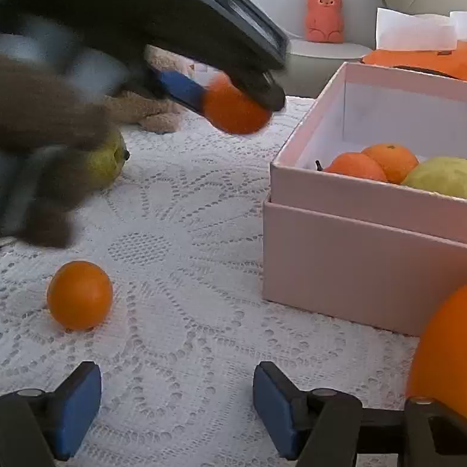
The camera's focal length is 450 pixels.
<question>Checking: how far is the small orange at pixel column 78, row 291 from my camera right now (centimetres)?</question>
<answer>Depth: 18.1cm.</answer>
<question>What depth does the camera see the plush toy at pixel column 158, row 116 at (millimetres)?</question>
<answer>It's 368mm away.</answer>
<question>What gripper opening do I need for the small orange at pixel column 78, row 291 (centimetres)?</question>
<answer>That'd be about 2.8cm.</answer>
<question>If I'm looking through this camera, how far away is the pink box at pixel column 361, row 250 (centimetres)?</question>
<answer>15.8cm from the camera.</answer>
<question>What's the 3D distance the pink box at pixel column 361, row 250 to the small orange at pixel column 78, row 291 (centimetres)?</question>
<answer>About 11.3cm.</answer>
